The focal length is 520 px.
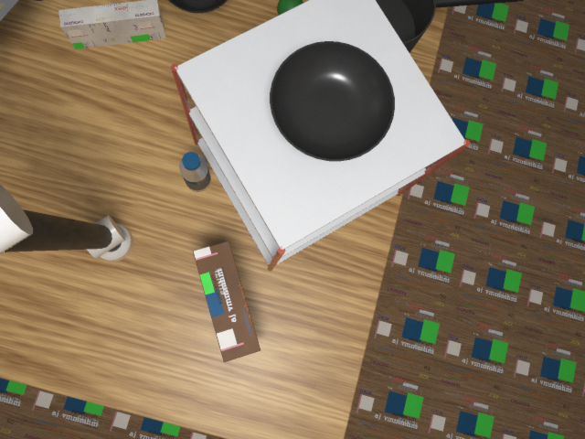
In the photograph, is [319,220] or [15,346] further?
[15,346]

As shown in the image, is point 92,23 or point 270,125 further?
point 92,23

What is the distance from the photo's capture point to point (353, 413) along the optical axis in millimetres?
1648

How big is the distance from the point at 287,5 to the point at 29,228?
789 mm

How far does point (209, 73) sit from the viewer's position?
0.716 metres

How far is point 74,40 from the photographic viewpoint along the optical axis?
1.019 meters

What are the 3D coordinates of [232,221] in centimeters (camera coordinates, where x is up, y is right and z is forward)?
(-0.4, -11.7, 102.2)

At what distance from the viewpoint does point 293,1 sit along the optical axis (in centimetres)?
104.8

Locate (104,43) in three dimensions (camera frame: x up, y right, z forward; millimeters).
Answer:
(352, -376, 1048)

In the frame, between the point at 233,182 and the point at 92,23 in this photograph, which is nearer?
the point at 233,182

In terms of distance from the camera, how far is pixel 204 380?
3.177ft

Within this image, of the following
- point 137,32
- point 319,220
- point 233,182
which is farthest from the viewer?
point 137,32

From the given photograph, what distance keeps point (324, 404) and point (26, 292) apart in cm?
59.1

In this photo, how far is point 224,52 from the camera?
72.3cm

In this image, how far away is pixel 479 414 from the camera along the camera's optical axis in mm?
1682

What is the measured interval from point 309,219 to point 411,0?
654 mm

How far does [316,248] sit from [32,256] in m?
0.536

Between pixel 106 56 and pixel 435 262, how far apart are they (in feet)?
3.934

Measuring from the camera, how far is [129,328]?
97.2cm

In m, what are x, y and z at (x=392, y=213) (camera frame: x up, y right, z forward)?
(0.012, 0.201, 1.053)

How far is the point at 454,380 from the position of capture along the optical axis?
1693 mm

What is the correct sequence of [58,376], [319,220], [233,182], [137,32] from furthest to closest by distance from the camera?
1. [137,32]
2. [58,376]
3. [233,182]
4. [319,220]

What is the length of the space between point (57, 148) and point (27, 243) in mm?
602
